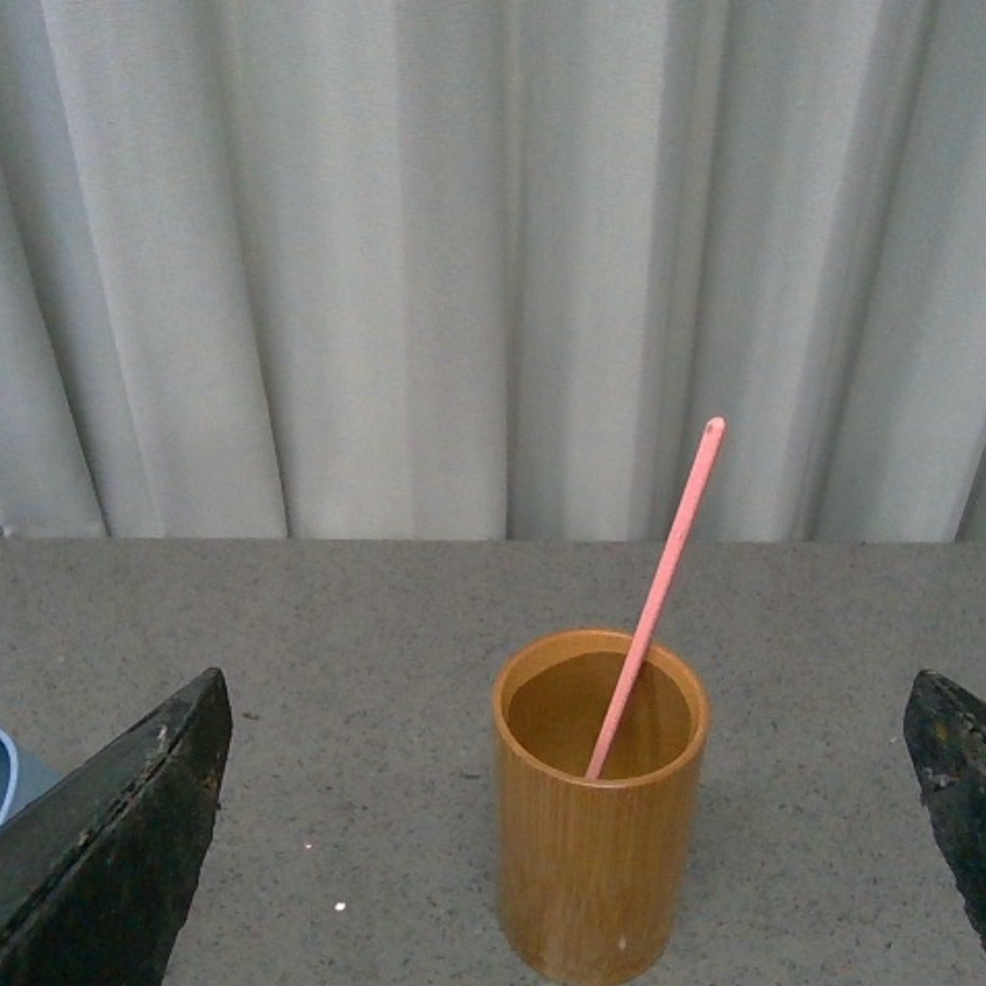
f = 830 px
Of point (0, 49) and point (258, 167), point (0, 49) is higher.
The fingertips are 0.280m off the table.
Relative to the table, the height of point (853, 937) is 0.000m.
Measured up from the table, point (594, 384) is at 0.123m.
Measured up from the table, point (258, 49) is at 0.337m.
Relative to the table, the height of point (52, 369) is 0.136m.
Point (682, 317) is 0.165m above the table.
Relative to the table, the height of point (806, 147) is 0.282m.
